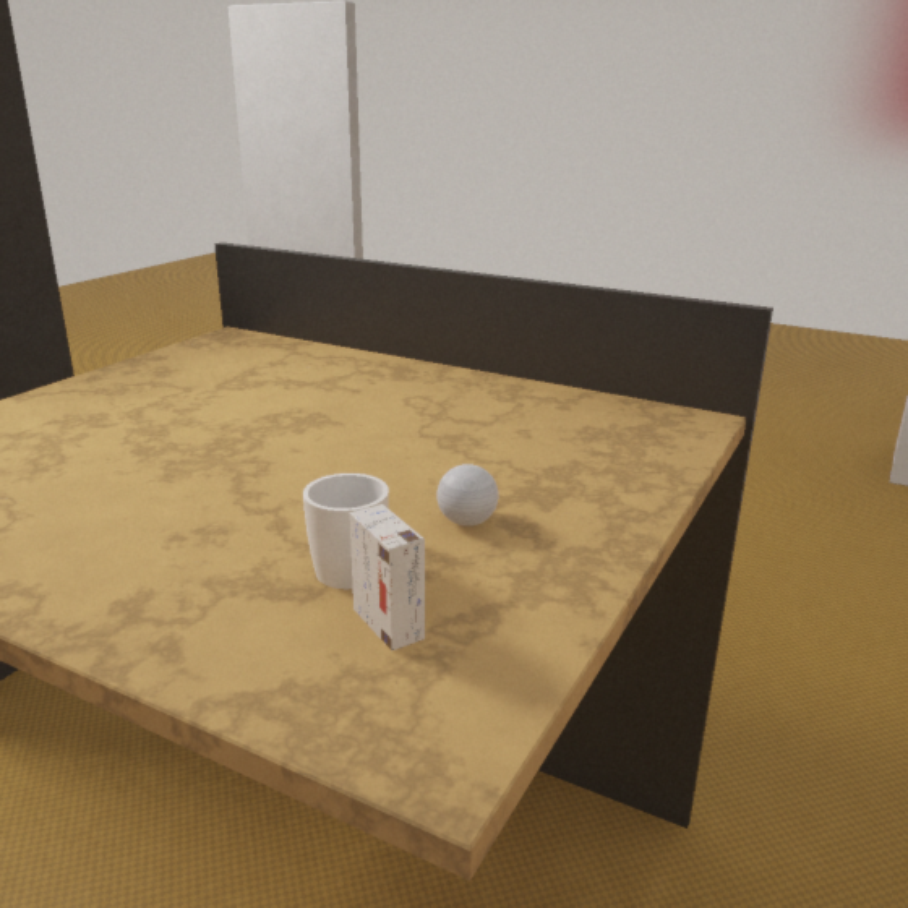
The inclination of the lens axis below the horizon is 24°.
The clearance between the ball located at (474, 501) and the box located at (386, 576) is 13.9 centimeters.
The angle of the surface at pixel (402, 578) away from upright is 0°.
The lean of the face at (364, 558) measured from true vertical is 0°.
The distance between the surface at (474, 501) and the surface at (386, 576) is 21.3 centimeters.
